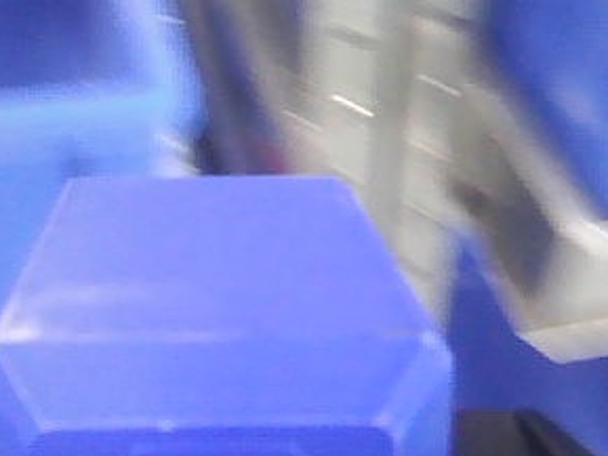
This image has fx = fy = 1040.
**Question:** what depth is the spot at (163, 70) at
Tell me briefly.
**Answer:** The spot at (163, 70) sits about 42.1 cm away.

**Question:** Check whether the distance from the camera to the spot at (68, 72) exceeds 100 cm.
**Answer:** no

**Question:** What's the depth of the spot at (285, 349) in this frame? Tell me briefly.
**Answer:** Roughly 8.8 cm.

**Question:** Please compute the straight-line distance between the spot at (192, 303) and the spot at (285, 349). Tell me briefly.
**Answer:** The distance is about 1.1 cm.

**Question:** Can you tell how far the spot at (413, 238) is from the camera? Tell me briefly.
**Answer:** Maybe 73.6 cm.

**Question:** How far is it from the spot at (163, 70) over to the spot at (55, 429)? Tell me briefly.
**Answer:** 35.4 cm

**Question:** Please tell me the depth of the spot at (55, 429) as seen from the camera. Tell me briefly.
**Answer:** 7.9 cm, roughly.

